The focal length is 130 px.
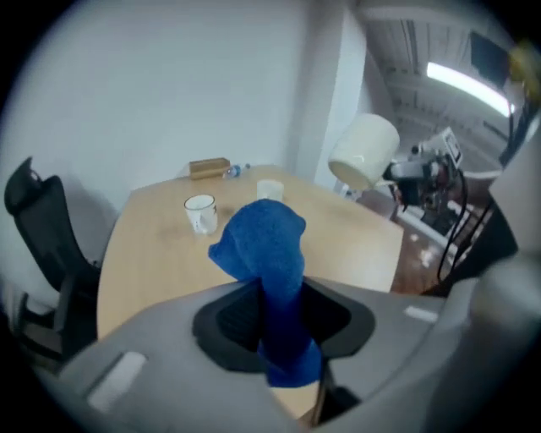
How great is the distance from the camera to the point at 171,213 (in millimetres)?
377

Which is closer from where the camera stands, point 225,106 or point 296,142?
point 225,106

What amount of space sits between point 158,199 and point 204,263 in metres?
0.43

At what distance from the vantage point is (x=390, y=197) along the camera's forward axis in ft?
9.19

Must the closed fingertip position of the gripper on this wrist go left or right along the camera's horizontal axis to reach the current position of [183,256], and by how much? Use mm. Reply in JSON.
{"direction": "left", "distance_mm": 224}

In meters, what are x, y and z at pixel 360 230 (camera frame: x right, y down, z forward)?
(0.318, 0.056, 0.417)

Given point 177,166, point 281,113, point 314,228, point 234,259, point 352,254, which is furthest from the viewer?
point 281,113

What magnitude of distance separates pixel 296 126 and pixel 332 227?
3.268ft

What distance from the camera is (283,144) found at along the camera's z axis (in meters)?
1.01

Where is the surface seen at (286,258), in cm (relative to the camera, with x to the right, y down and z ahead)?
(1.0, 3.5, 10.1)

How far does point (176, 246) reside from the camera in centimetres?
27.6

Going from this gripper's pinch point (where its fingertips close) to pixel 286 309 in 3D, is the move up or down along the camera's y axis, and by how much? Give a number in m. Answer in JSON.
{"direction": "down", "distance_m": 0.026}

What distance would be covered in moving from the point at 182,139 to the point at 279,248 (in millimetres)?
827

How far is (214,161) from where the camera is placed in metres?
0.68

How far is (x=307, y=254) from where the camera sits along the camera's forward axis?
0.31 meters

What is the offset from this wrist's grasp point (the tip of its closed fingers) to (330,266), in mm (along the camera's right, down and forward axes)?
(131, 73, 176)

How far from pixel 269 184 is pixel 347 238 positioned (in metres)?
0.31

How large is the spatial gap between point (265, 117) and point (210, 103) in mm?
401

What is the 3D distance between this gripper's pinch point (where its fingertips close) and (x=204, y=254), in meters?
0.24

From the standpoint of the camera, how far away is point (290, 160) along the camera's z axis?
3.770 ft

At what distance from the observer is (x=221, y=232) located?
0.34 meters

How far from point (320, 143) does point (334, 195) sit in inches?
22.70

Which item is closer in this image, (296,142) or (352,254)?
(352,254)

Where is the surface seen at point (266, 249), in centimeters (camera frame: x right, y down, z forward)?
(-0.6, 2.8, 10.2)

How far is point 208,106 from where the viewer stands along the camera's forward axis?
0.55 meters

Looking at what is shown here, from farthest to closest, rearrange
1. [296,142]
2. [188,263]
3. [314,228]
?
[296,142] → [314,228] → [188,263]
